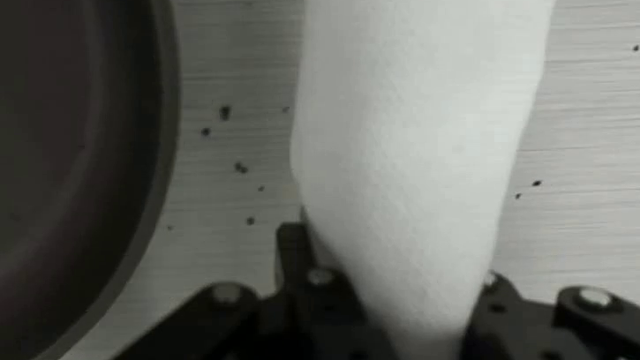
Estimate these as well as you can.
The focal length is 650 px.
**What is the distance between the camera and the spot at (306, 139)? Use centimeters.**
14

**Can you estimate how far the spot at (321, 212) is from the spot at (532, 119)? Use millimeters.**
214

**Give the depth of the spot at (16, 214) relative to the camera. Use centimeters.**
30

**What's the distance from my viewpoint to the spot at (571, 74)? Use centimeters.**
32

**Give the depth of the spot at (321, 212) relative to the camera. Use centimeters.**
14

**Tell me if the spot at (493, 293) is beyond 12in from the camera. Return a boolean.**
false

